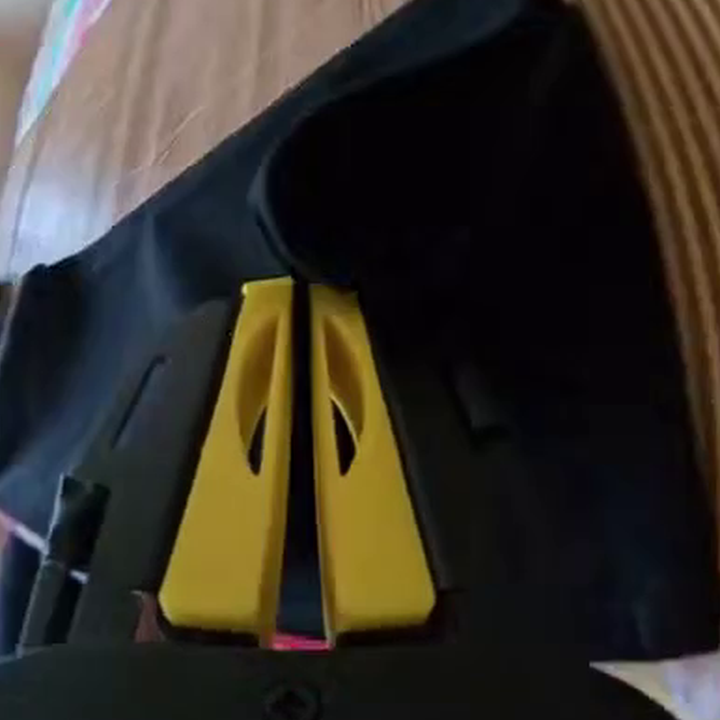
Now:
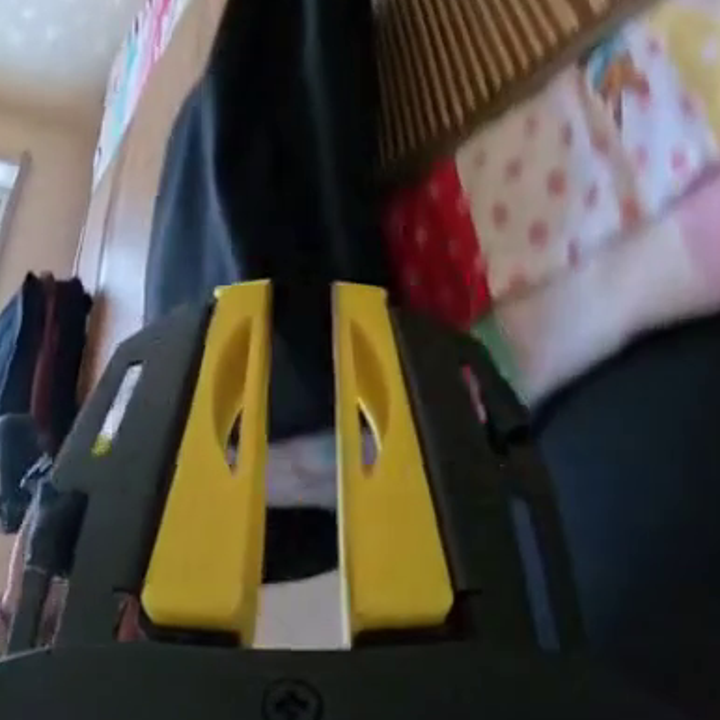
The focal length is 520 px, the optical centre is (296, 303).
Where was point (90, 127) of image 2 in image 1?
[20, 62]
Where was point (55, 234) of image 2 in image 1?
out of view
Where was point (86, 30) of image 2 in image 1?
out of view
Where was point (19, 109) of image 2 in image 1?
out of view
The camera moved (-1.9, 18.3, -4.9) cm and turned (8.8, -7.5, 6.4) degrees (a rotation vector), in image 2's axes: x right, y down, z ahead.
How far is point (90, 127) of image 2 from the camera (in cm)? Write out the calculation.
Match in image 1: (20, 62)
Lens distortion: too large to triangulate
Depth by eye ≈ 201.8 cm
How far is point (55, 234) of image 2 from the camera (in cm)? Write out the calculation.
Match in image 1: out of view, so can't triangulate
Depth by eye ≈ 184.6 cm
